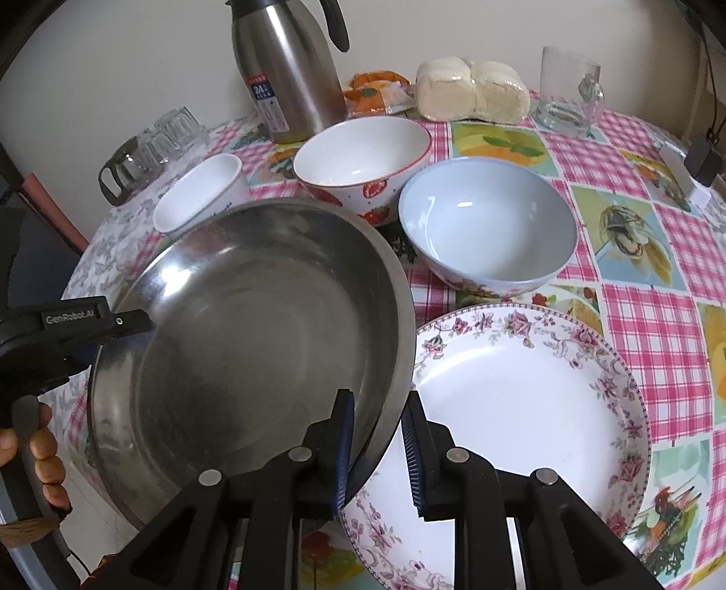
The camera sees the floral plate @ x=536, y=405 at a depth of 0.143 metres.
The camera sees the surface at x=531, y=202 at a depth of 0.183 metres.
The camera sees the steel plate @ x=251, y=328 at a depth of 0.186 metres.
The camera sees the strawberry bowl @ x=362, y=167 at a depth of 0.277 metres.
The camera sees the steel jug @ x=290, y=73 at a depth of 0.292 metres.
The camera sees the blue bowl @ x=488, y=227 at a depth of 0.202 metres.
